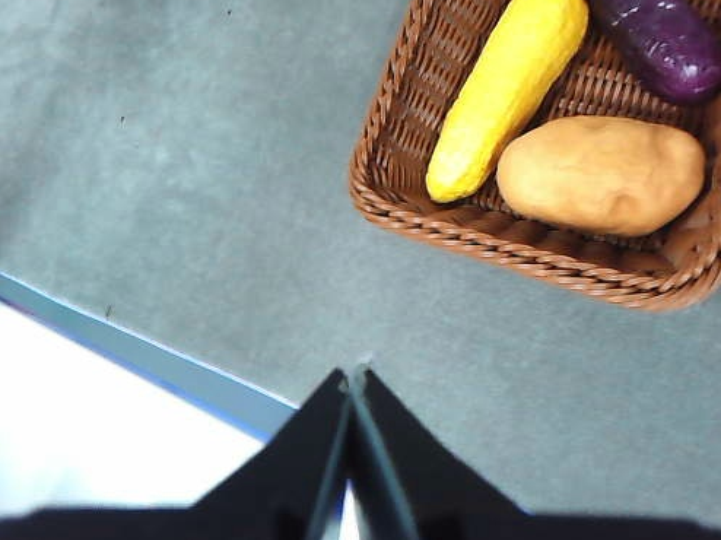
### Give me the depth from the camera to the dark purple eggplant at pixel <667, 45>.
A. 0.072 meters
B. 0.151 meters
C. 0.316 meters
C. 0.316 meters

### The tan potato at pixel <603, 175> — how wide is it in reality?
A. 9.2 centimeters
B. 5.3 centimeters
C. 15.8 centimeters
B. 5.3 centimeters

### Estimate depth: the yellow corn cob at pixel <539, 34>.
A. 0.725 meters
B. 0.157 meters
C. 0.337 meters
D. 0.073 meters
C. 0.337 meters

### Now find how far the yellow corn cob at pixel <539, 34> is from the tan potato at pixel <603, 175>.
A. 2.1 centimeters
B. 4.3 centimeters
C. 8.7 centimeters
C. 8.7 centimeters

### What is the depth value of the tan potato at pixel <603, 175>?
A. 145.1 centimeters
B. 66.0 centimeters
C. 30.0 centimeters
C. 30.0 centimeters

